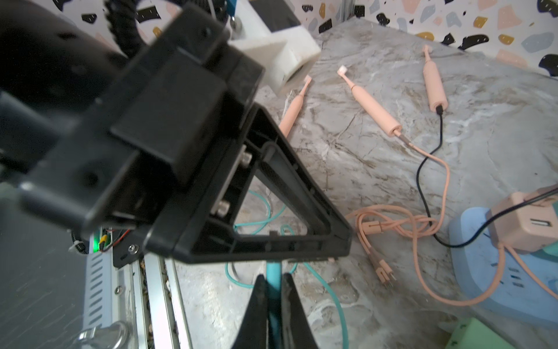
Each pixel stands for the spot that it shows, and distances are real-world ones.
| distance from point (48, 77) to point (327, 251) | 11.3 cm |
| depth of point (442, 168) | 29.2 cm |
| depth reading for point (502, 309) | 18.5 cm |
| deeper of point (206, 253) and point (327, 251) | Point (327, 251) |
| farther-by point (451, 185) vs point (48, 77) | 21.9 cm |
| point (134, 167) camera distance | 4.3 cm |
